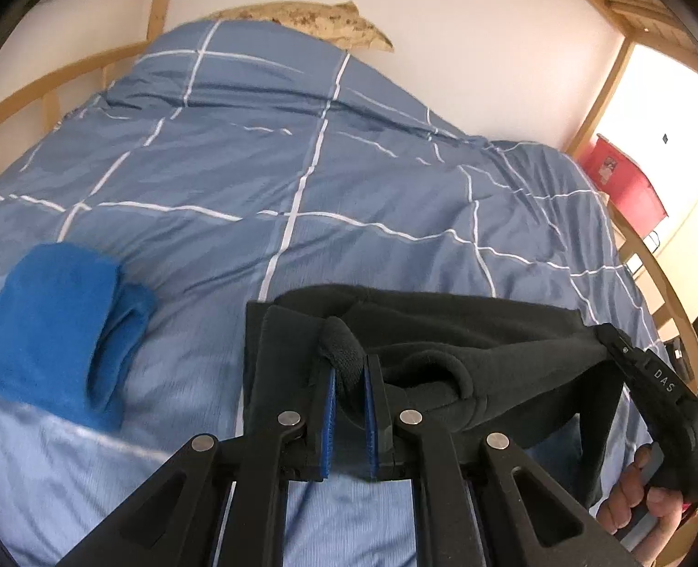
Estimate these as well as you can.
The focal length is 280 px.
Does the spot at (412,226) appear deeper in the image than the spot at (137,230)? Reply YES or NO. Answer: YES
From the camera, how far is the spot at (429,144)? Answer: 71.2 cm
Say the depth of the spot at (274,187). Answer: 36.4 cm
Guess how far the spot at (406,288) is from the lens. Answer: 35.5 cm
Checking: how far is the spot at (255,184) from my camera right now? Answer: 35.8 cm
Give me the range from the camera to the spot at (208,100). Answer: 48.4 cm
